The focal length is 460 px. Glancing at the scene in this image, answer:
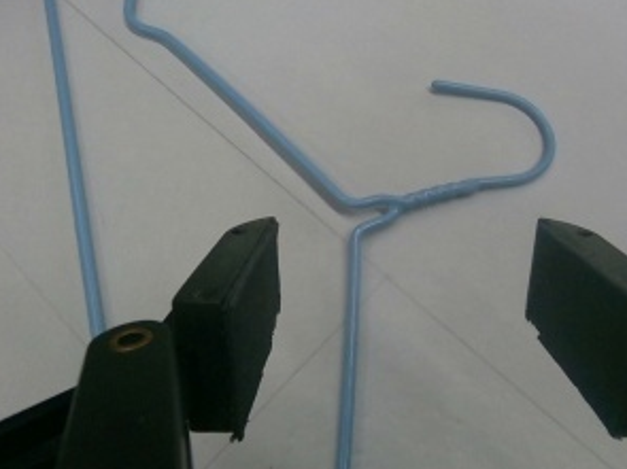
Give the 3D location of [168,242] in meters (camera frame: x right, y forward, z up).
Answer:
(-0.055, 0.186, -0.003)

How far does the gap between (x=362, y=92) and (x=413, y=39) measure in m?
0.04

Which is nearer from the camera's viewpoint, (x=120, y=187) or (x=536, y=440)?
(x=536, y=440)

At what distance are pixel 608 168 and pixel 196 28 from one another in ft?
0.66

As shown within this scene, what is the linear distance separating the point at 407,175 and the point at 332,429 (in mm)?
103

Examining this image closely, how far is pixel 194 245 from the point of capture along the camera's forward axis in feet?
0.61

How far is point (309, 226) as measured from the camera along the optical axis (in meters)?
0.18

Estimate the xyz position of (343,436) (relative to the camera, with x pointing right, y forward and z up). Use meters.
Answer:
(0.010, 0.154, -0.067)

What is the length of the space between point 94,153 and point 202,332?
159 millimetres

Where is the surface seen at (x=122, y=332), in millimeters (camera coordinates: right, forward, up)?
(-28, 73, -15)

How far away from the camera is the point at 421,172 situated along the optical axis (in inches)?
7.54

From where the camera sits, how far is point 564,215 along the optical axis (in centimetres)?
18.0

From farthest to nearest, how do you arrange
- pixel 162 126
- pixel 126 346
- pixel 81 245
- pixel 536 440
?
pixel 162 126
pixel 81 245
pixel 536 440
pixel 126 346

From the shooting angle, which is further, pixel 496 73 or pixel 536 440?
pixel 496 73

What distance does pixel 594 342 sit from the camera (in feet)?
0.24

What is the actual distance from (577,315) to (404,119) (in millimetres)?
140

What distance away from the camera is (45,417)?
0.07m

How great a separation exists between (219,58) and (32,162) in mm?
91

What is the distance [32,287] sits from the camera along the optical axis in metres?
0.18

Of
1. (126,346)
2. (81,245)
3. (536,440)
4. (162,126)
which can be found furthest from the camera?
(162,126)

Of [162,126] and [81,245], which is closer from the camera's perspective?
[81,245]

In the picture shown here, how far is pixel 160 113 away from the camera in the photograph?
0.21 m

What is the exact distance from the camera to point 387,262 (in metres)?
0.18
